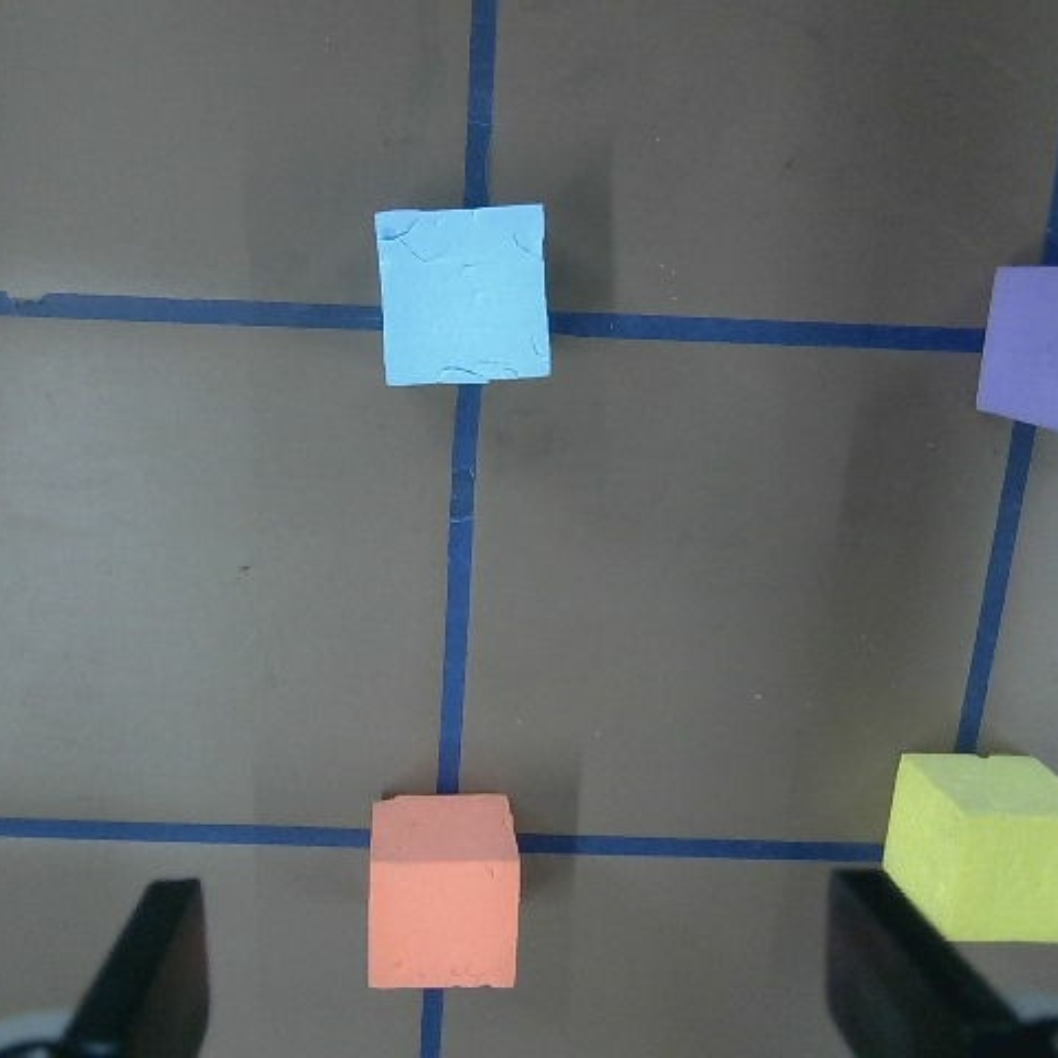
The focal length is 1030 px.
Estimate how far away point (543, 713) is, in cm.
46.2
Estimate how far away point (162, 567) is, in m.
0.44
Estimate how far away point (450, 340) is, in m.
0.36
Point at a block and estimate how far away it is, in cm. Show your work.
Position in the image: (441, 920)
Endpoints: (444, 796), (444, 986)
Size in the image = 986 - 796 = 190 px
Physical size ≈ 7.8 cm
Distance = focal length * physical size / size in the image = 1030 * 7.8 / 190 = 42.3 cm
